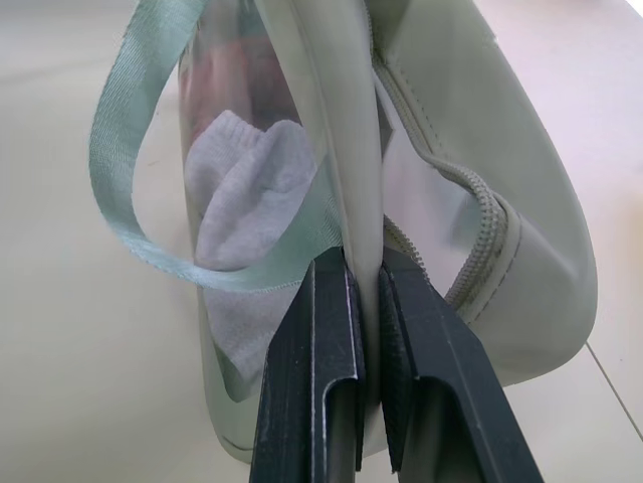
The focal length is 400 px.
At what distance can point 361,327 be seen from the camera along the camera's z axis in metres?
0.07

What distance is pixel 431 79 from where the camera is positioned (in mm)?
119

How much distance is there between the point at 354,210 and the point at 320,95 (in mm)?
25

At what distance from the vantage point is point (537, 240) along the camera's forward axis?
8.8 cm

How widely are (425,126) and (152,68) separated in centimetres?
9.7

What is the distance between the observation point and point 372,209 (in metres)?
0.08

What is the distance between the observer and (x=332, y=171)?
81 mm

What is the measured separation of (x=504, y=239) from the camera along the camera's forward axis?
0.272 ft

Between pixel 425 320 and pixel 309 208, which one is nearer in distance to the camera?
pixel 425 320

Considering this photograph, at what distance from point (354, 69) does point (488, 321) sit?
0.201 feet

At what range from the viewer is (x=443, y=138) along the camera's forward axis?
11.9 centimetres

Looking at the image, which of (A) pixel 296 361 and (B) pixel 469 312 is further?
(B) pixel 469 312

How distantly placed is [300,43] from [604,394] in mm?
277

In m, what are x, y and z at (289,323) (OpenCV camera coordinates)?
(-0.004, 0.014, 0.067)

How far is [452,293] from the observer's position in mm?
88

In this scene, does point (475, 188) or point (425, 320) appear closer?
point (425, 320)

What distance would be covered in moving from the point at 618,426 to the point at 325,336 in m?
0.27

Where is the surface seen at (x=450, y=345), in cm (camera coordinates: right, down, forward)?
(2.1, 1.6, 6.1)

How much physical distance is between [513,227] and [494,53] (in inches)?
2.55

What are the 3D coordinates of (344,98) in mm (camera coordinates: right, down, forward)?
(6, -29, 79)

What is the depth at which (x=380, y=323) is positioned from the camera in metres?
0.07
